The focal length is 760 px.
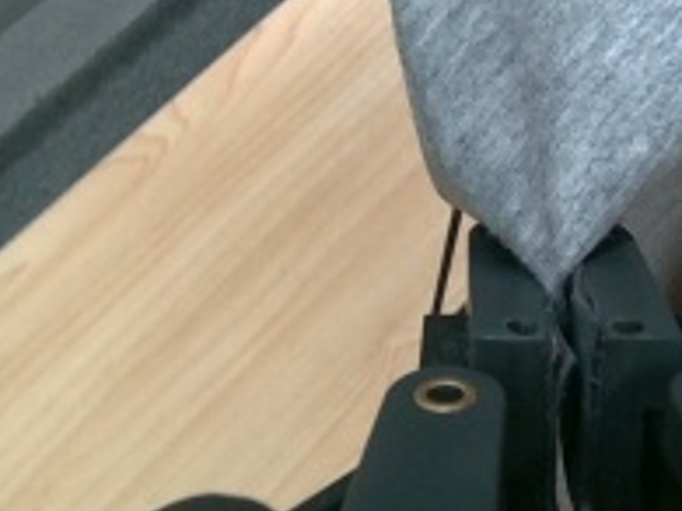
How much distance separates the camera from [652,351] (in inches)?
2.96

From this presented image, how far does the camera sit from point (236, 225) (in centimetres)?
33.6

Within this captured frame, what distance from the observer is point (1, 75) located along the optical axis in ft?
4.505

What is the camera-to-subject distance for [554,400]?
84 mm

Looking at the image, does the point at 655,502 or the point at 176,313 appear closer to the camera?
the point at 655,502

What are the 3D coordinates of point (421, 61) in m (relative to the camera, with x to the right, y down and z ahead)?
(0.010, -0.024, 0.092)

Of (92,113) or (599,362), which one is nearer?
(599,362)

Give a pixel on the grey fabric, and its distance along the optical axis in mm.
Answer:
(634, 5), 87 mm

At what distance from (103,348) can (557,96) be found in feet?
0.907

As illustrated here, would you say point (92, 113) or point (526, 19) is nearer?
point (526, 19)

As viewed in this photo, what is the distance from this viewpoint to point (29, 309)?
1.156 feet

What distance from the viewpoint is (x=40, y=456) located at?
31.8 centimetres

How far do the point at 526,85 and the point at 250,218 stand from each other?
0.827ft

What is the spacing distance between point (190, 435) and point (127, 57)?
110.8 centimetres

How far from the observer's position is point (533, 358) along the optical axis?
79 mm

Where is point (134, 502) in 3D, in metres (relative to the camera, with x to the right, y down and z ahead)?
(-0.074, 0.090, 0.296)

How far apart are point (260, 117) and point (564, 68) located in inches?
11.00

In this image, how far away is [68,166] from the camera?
1235mm
